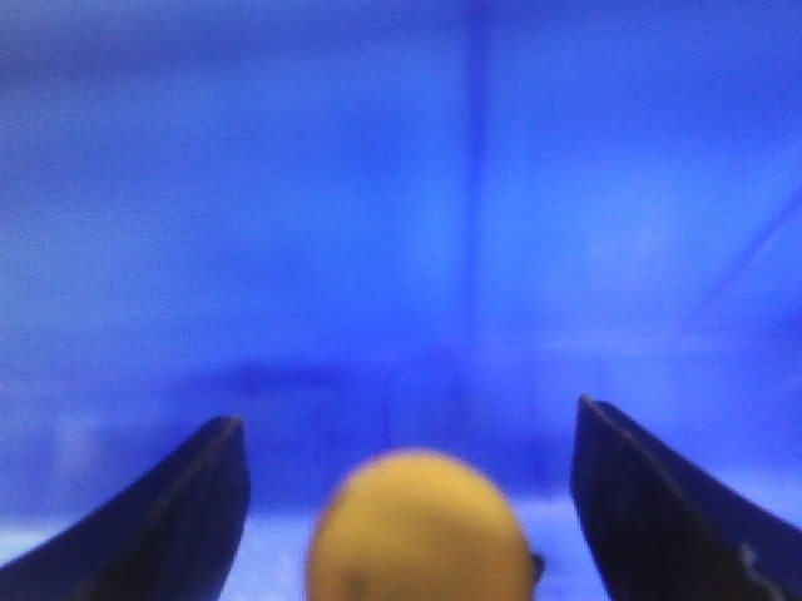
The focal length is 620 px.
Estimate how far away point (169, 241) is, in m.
0.130
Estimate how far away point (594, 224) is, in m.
0.133
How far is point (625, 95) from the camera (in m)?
0.100
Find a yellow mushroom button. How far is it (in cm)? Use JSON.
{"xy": [416, 529], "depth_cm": 10.5}
